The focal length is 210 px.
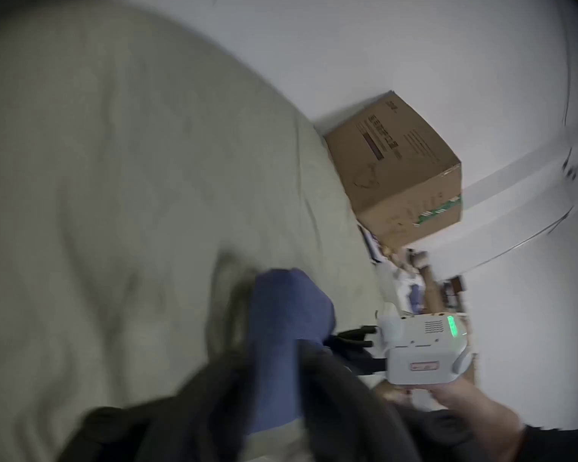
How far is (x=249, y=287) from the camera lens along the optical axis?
240 mm

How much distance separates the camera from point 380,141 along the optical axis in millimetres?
898

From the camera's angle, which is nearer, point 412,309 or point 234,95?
point 234,95

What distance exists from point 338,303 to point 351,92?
1070 millimetres

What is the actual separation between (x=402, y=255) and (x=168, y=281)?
1.45 meters

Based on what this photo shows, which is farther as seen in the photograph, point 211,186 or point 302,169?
point 302,169

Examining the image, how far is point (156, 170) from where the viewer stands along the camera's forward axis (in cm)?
20.2

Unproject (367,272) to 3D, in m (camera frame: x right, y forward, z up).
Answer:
(0.254, 0.654, -0.132)

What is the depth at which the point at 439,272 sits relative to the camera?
247.9 cm

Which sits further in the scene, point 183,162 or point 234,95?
point 234,95

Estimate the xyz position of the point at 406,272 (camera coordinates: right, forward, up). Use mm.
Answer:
(460, 752, -155)

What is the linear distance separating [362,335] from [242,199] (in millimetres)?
258

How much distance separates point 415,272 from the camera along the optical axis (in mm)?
1088

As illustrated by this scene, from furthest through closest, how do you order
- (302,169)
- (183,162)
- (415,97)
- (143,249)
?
(415,97) > (302,169) > (183,162) > (143,249)

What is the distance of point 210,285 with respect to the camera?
199 millimetres

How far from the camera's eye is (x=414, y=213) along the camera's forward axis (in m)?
0.88

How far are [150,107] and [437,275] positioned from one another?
128.68 inches

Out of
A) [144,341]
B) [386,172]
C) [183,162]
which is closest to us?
[144,341]

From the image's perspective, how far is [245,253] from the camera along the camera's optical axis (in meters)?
0.26

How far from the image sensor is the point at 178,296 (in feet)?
0.55

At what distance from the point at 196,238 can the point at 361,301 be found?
1.506ft

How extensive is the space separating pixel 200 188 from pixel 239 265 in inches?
4.16

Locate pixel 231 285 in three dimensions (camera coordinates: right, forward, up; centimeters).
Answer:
(-6.2, 22.1, -5.9)
